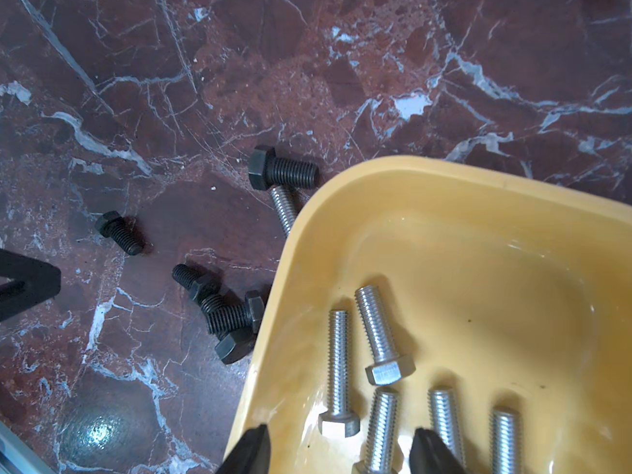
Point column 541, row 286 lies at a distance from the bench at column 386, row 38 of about 16.6 centimeters.
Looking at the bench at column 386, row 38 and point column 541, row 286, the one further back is the bench at column 386, row 38.
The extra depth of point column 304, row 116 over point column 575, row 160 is 5.3 centimeters.
